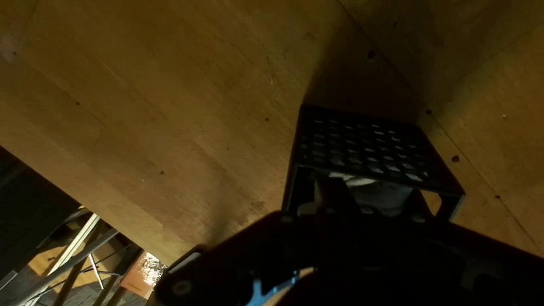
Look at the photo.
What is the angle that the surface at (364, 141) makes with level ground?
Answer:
86 degrees
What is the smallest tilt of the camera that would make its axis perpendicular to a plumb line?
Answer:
60 degrees
